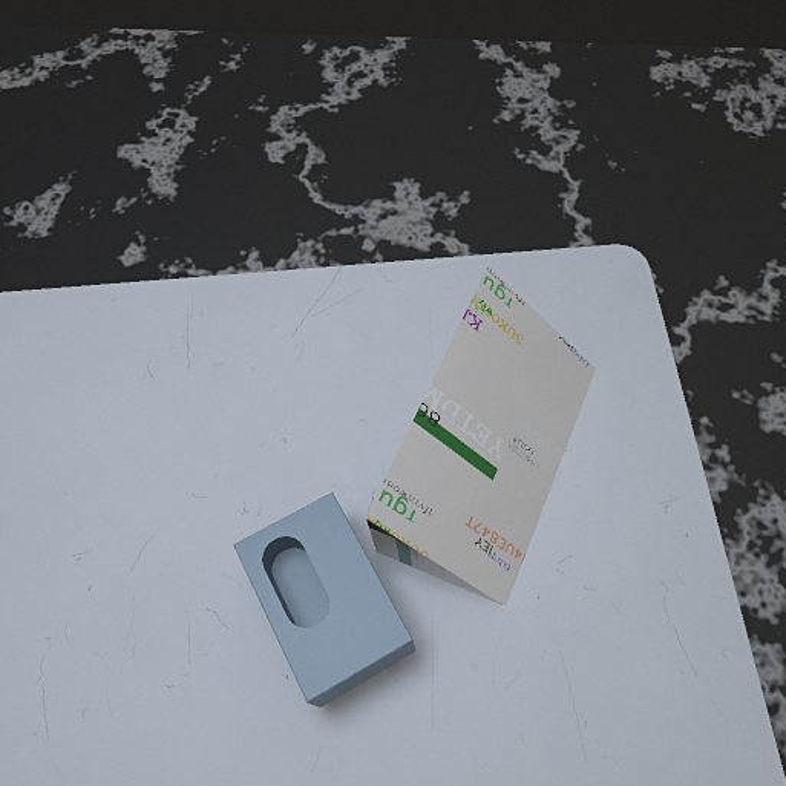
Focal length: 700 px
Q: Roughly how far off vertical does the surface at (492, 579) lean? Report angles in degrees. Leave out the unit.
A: 50
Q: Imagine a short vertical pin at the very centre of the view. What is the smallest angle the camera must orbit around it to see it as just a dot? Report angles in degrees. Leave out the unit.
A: 27
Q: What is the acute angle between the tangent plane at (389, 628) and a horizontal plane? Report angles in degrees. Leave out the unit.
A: 0
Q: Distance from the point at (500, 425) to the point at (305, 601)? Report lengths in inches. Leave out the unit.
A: 5
